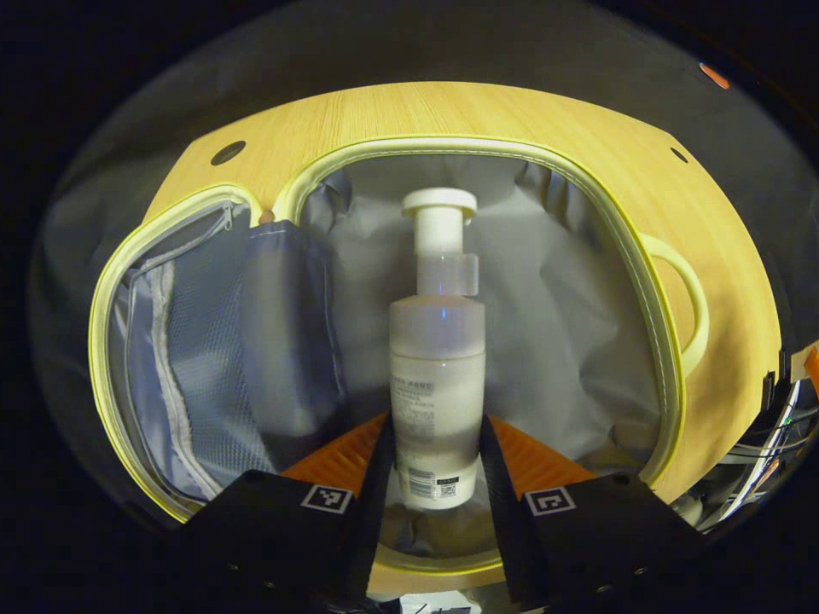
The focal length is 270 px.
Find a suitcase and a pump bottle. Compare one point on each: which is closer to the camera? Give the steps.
Suitcase: at (665, 340), depth ~ 13.0 cm
Pump bottle: at (436, 374), depth ~ 10.6 cm
Compare the depths: 10.6 < 13.0
Answer: pump bottle
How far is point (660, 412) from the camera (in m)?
0.13
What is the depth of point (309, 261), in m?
0.14
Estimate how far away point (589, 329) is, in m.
0.18
